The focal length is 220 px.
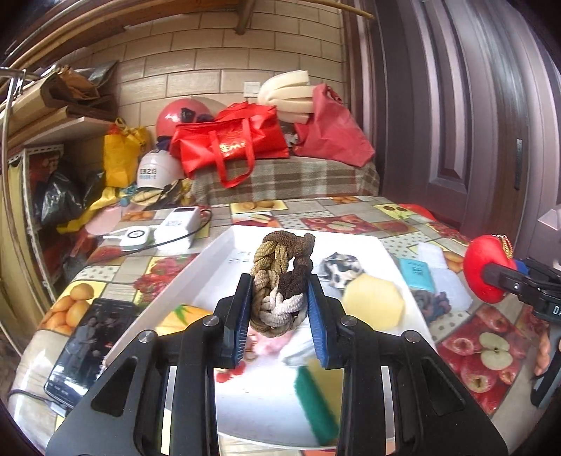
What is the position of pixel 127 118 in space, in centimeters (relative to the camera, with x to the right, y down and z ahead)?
(-75.9, -56.0, 78.8)

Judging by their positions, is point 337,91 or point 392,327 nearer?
point 392,327

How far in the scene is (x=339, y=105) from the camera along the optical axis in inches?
28.95

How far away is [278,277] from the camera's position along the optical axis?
116 mm

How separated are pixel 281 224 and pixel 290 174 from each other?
1.103 ft

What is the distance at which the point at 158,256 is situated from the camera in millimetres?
339

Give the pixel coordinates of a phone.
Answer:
[86,347]

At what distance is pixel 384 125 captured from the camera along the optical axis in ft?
2.555

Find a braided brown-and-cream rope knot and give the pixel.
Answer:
(281, 277)

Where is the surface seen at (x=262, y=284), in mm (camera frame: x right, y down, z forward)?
(-8, 30, 113)

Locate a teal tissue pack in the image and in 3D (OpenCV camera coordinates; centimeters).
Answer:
(417,274), at (19.3, 6.2, 24.9)

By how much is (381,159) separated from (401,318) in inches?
32.64

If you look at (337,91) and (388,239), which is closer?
(388,239)

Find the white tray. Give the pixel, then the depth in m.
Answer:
(210,260), 0.295 m

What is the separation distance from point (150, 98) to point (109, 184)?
1.588 ft

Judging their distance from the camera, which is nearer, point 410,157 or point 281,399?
point 281,399

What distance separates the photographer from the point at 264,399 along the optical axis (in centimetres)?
13.0

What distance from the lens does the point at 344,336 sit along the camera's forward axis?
73 millimetres

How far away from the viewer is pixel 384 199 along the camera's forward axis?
712 millimetres

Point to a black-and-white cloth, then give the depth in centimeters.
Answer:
(340, 267), 25.9 centimeters

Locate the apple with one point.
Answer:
[482,270]

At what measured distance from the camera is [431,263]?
0.949 feet

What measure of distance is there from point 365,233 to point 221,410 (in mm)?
425
